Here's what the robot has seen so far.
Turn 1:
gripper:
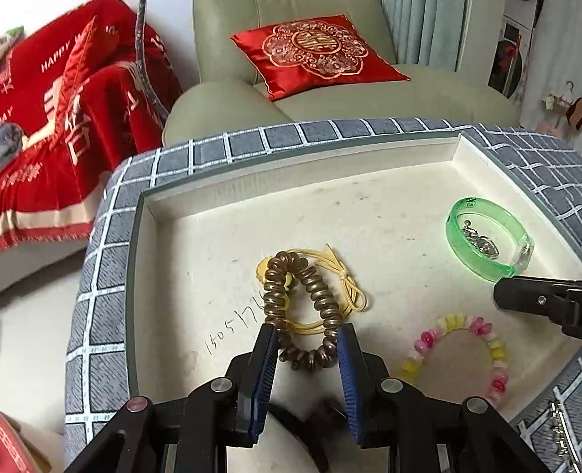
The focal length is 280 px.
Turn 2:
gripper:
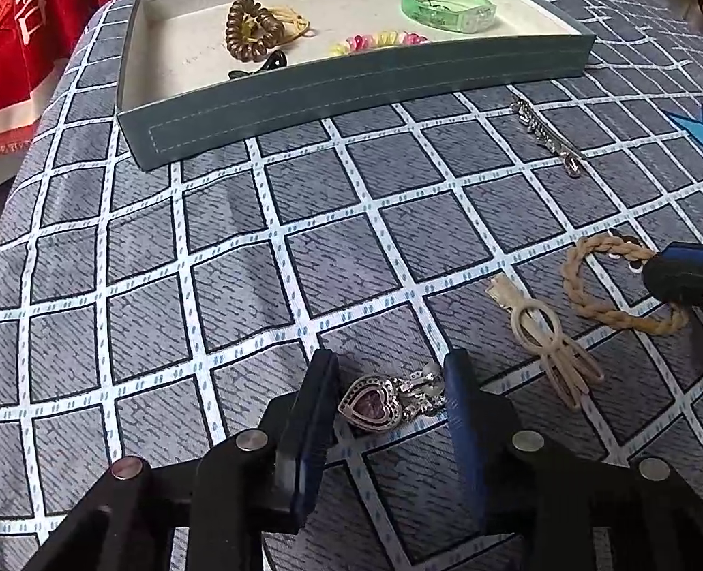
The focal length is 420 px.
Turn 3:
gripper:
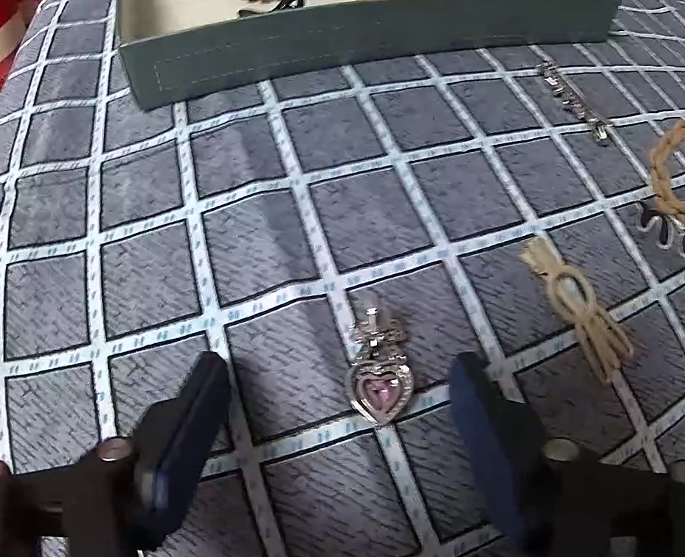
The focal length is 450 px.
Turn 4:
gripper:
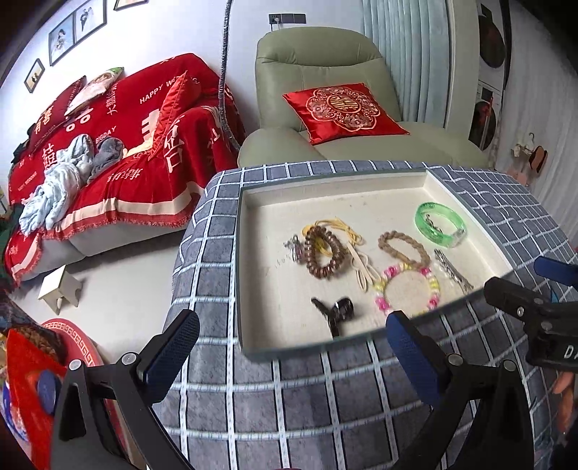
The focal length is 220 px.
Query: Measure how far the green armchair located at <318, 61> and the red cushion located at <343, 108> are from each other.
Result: 0.430 metres.
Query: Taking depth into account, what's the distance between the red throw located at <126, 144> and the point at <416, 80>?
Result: 1.736 metres.
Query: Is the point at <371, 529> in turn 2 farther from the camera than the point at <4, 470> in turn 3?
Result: Yes.
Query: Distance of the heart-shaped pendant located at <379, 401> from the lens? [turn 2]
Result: 0.128 metres.
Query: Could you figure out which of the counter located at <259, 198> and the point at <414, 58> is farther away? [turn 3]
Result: The point at <414, 58>.
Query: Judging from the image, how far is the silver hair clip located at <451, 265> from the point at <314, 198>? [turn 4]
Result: 0.198 metres.
